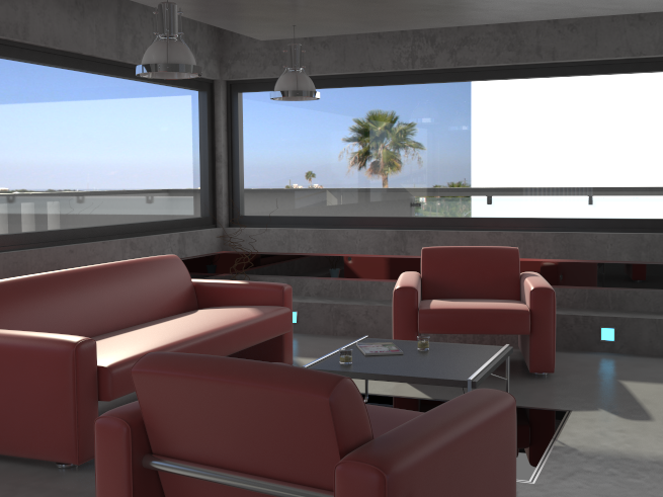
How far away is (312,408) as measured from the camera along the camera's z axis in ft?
8.66

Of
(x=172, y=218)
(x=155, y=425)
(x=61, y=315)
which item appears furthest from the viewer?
(x=172, y=218)

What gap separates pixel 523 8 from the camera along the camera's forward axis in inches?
247

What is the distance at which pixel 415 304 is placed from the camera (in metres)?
6.58

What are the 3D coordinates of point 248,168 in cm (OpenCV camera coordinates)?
(-85, -82, 920)

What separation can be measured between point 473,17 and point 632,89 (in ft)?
6.37

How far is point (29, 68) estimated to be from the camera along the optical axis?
6.67m

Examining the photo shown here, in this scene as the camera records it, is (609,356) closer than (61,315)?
No

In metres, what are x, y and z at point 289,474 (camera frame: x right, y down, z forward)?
(-0.13, 0.70, 2.80)

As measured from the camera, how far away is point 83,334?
566 cm

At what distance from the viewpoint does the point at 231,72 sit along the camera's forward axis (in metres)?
8.98

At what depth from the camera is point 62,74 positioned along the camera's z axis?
23.0 ft

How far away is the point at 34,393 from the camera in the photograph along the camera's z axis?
4571mm

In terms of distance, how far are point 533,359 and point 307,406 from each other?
417cm

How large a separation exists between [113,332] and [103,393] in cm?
116

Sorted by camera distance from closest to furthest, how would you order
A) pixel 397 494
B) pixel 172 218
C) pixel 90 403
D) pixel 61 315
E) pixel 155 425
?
pixel 397 494 < pixel 155 425 < pixel 90 403 < pixel 61 315 < pixel 172 218

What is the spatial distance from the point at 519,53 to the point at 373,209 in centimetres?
202

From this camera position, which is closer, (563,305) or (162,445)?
(162,445)

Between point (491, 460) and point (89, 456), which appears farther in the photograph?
point (89, 456)

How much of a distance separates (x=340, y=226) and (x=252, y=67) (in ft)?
5.93

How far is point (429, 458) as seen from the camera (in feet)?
8.93

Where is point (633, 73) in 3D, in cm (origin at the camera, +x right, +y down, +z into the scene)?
(261, -152, 773)

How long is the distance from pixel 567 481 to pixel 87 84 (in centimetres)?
497
